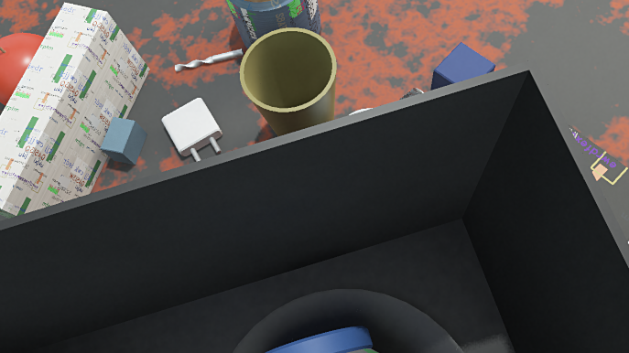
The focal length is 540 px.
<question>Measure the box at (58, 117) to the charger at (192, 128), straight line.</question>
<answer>0.106 m</answer>
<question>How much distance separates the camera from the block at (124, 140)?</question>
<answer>0.463 m</answer>
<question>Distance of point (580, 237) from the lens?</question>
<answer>0.224 m</answer>
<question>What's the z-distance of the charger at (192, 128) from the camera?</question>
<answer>0.474 m</answer>
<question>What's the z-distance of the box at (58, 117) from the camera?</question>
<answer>0.418 m</answer>
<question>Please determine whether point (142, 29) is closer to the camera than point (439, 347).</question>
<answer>No</answer>
